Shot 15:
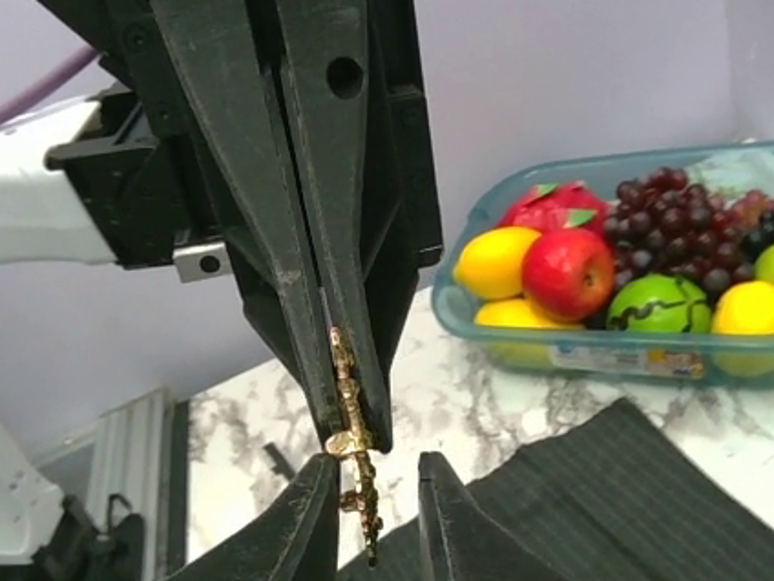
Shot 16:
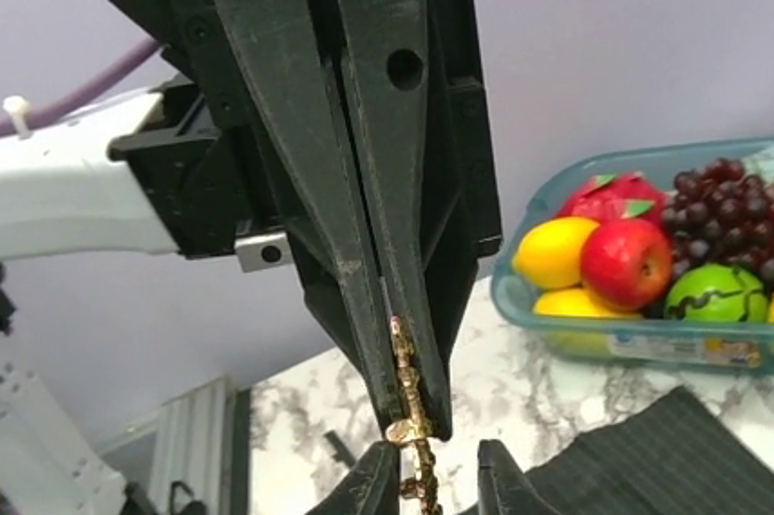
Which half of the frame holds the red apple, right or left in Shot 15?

right

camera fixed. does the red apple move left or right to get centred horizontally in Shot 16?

left

